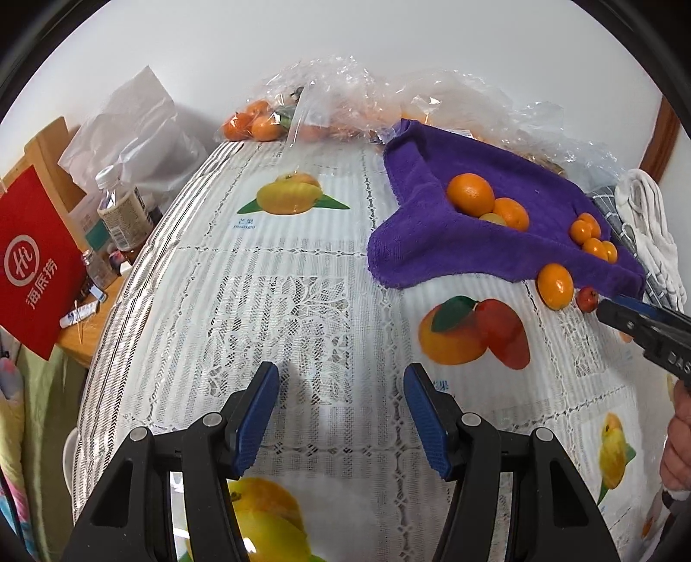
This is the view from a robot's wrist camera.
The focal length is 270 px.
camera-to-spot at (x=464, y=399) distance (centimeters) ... 12
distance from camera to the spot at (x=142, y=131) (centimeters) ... 23
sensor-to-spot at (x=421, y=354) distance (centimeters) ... 14
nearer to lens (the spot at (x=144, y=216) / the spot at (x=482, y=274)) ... spot at (x=482, y=274)
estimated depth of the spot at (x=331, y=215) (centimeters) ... 20
